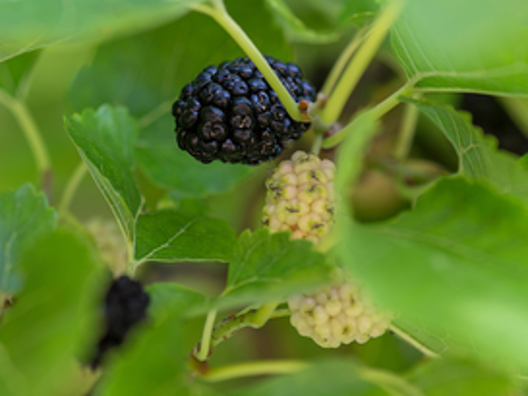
Prompt: Let me know the depth of the fruit stem at (360,60).
(A) 4 cm
(B) 13 cm
(C) 23 cm
(D) 7 cm
Response: (B) 13 cm

Prompt: Checking: how far is the dark purple mulberry at (238,113) from my camera right now?
(A) 13 cm
(B) 8 cm
Response: (A) 13 cm

Prompt: need distance the lobed leaf at (111,159) to the dark purple mulberry at (238,113)
A rough figure will do.
Response: 2 cm

Prompt: Is it the surface at (470,321) or the lobed leaf at (111,159) that's farther from the camera?
(A) the surface at (470,321)
(B) the lobed leaf at (111,159)
Response: (B) the lobed leaf at (111,159)

